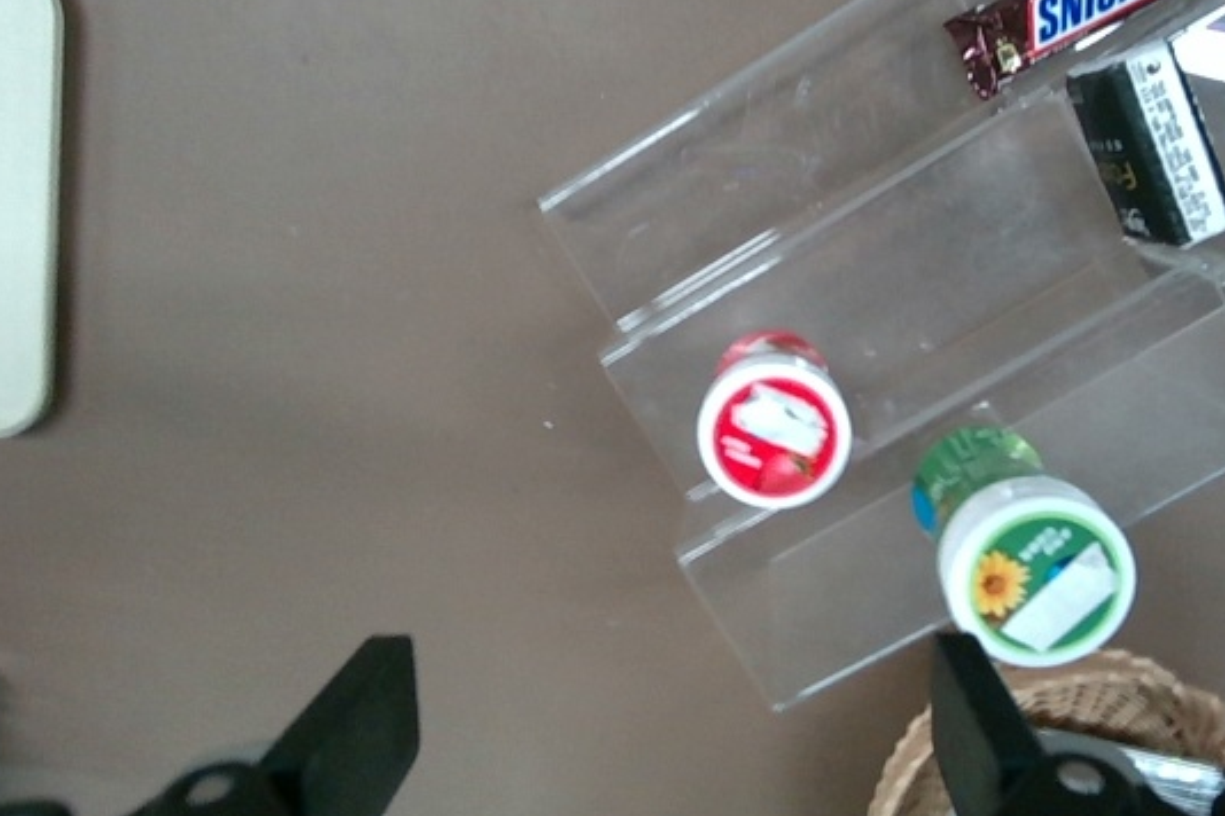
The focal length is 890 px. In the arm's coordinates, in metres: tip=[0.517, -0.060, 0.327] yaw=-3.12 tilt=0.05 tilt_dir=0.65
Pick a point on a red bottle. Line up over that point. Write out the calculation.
Red bottle: pixel (774, 422)
Where the gripper would land: (725, 417)
Gap right in the picture ≈ 0.018 m
Gap up in the picture ≈ -0.002 m
Picture right, in the arm's axes = (cos(yaw), sin(yaw)) = (cos(-3.12), sin(-3.12)) = (-1.000, -0.022)
Picture up, in the arm's axes = (-sin(yaw), cos(yaw)) = (0.022, -1.000)
Move = gap right · picture right + gap up · picture up = 0.018 · (-1.000, -0.022) + (-0.002) · (0.022, -1.000) = (-0.018, 0.002) m
Goal = tip + move = (0.517, -0.060) + (-0.018, 0.002) = (0.499, -0.058) m
Length of the move = √((-0.018)² + 0.002²) = 0.018 m
Lined up already (within 0.02 m)? 0.018 < 0.02, so yes
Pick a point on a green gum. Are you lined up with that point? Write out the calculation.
Green gum: pixel (1026, 551)
Where the gripper would land: (725, 417)
Gap right in the picture ≈ 0.090 m
Gap up in the picture ≈ -0.027 m
Picture right, in the arm's axes = (cos(yaw), sin(yaw)) = (cos(-3.12), sin(-3.12)) = (-1.000, -0.022)
Picture up, in the arm's axes = (-sin(yaw), cos(yaw)) = (0.022, -1.000)
Move = gap right · picture right + gap up · picture up = 0.090 · (-1.000, -0.022) + (-0.027) · (0.022, -1.000) = (-0.091, 0.025) m
Goal = tip + move = (0.517, -0.060) + (-0.091, 0.025) = (0.426, -0.035) m
Length of the move = √((-0.091)² + 0.025²) = 0.094 m
Lined up (within 0.02 m)? 0.094 ≥ 0.02, so no
